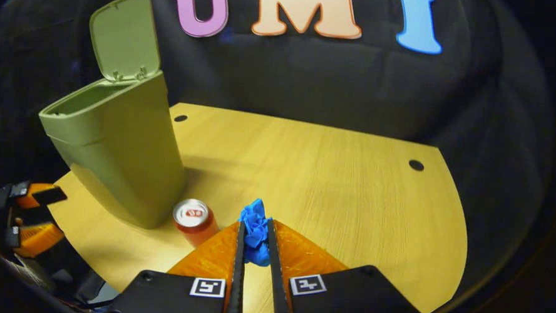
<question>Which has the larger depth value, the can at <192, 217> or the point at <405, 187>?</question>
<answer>The point at <405, 187></answer>
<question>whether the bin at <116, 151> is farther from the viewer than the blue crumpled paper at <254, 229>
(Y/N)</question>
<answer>Y</answer>
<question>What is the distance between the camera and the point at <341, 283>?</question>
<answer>6.6 cm</answer>
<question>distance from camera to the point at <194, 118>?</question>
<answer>72.3 cm</answer>
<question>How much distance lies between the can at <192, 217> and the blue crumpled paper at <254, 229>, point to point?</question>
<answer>15.8 cm</answer>
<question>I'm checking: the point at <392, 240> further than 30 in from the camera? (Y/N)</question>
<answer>N</answer>
